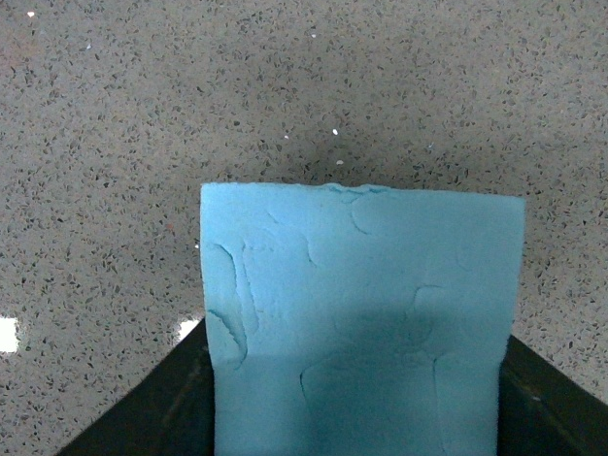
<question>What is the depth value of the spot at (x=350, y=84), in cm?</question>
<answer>19.6cm</answer>
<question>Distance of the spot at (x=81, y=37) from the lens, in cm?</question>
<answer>19.2cm</answer>
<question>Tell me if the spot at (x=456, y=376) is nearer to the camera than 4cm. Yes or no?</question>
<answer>No</answer>
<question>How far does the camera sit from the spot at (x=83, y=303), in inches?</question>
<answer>7.3in</answer>
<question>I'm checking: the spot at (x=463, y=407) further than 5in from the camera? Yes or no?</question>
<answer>No</answer>
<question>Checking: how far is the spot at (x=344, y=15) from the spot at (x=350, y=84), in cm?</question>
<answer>3.7cm</answer>
